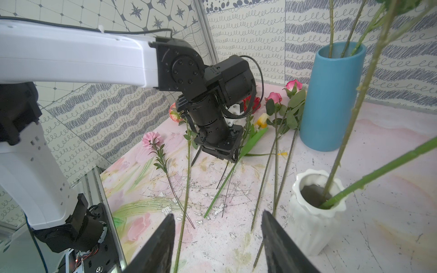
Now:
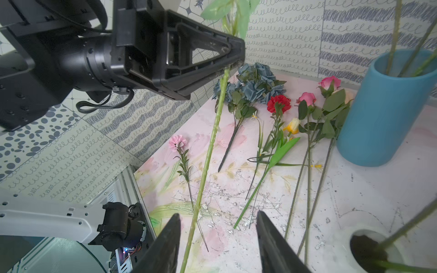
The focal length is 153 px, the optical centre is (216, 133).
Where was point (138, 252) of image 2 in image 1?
[94, 256]
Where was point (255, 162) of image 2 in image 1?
hidden
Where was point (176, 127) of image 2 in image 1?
[152, 129]
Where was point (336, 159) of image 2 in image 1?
[299, 147]
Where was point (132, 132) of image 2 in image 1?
[103, 129]
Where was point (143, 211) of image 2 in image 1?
[106, 212]
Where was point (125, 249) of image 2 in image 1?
[79, 254]
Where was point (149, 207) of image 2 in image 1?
[113, 207]
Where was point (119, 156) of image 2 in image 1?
[84, 155]
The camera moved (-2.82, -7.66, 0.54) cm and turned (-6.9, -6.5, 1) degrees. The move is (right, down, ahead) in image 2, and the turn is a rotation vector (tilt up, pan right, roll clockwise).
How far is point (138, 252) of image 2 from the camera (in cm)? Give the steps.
Same point in image 1: (94, 256)
Lens distortion: small, but non-square pixels can throw off triangulation
Estimated depth ≈ 42.7 cm
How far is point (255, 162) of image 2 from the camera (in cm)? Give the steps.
Same point in image 1: hidden, so can't triangulate
Estimated depth ≈ 45.9 cm
